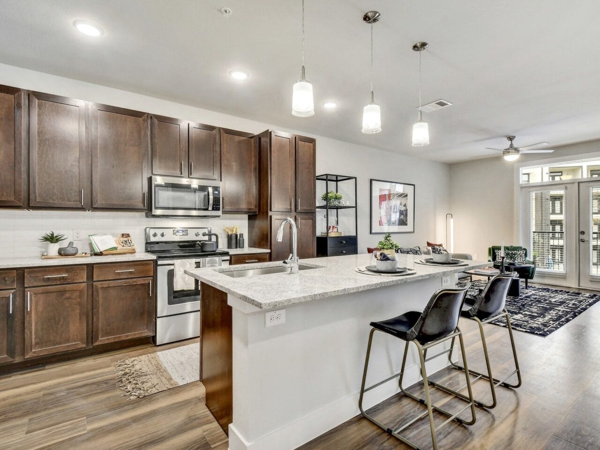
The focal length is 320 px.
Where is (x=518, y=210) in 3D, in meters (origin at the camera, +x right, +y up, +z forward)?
(4.67, 0.32, 6.68)

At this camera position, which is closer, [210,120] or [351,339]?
[351,339]

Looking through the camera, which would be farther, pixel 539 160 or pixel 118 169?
pixel 539 160

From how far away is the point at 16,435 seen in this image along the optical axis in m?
1.94

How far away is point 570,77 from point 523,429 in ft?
11.1

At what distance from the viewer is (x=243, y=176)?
4.22 metres

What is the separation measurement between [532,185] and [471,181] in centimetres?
126

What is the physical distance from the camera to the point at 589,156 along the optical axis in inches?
227

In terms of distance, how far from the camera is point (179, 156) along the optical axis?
12.2ft

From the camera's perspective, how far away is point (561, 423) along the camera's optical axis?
1.94 meters

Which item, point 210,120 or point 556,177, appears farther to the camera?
point 556,177

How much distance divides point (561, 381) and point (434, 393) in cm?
109

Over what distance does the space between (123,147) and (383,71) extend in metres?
2.78

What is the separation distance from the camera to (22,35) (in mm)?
2606

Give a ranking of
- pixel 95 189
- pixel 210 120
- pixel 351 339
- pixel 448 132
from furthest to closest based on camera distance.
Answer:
1. pixel 448 132
2. pixel 210 120
3. pixel 95 189
4. pixel 351 339

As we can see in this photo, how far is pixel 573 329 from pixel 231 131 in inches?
190

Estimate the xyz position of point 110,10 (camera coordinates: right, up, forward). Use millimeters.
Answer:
(-1337, 1519, 2289)

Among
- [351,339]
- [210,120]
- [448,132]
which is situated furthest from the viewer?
[448,132]

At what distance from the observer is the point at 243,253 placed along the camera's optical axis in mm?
3838

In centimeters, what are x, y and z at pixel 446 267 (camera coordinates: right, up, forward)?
(107, -31, 231)

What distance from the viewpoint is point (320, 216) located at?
5.43m

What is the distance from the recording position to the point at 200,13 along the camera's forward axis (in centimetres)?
232

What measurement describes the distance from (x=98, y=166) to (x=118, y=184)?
0.25 metres
